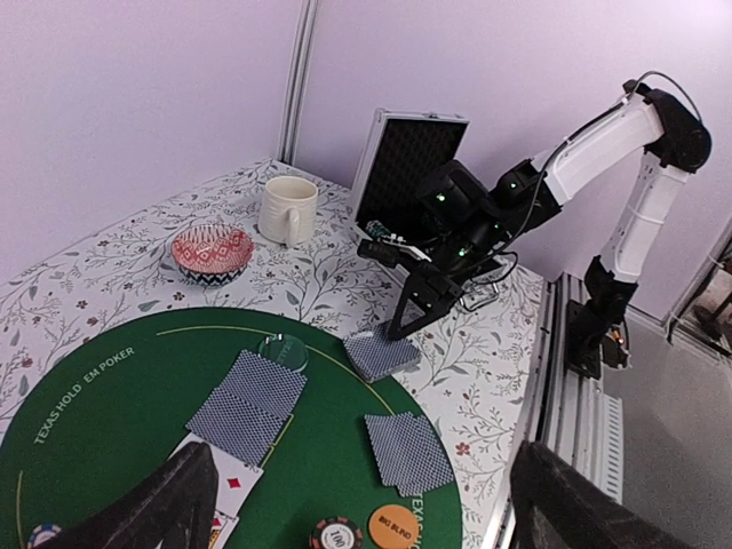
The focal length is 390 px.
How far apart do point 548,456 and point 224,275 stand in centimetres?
46.1

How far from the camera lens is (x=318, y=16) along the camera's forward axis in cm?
76.5

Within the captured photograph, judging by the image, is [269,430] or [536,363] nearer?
[269,430]

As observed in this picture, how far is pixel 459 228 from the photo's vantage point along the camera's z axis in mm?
477

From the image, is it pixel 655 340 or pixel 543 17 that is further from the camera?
pixel 655 340

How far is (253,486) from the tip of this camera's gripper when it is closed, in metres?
0.290

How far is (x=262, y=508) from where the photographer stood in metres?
0.303

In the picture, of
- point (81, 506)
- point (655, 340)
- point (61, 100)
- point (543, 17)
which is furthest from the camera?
point (655, 340)

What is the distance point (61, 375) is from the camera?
1.125ft

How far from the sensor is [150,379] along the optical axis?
1.246 feet

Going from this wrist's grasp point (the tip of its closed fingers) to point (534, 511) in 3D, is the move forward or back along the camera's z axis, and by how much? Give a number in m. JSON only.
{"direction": "back", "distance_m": 0.017}

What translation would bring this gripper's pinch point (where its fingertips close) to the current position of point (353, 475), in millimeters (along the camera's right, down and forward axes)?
(-9, 152, 258)

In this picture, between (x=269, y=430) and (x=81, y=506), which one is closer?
(x=81, y=506)

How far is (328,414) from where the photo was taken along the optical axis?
40.5 centimetres

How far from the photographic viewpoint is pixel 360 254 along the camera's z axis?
0.504 metres

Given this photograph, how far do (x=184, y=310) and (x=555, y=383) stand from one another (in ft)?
1.738

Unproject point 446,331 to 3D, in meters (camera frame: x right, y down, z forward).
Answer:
(0.123, 0.090, 0.560)

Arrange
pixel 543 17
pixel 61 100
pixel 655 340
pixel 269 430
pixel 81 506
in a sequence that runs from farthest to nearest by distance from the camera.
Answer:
pixel 655 340
pixel 543 17
pixel 61 100
pixel 269 430
pixel 81 506

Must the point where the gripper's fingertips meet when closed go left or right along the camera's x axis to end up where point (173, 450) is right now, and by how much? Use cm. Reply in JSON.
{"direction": "left", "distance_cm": 18.5}

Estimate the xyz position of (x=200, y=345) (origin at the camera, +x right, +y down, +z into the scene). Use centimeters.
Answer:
(-19.5, 9.2, 43.7)

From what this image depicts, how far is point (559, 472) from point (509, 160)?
0.763m

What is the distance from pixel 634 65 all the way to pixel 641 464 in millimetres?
675

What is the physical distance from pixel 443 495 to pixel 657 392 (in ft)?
1.549

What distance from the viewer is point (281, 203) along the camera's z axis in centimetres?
59.7

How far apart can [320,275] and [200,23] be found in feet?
1.611

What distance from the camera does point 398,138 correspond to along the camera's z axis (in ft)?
1.987

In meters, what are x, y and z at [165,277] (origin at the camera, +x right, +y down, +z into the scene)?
(-0.286, 0.011, 0.517)
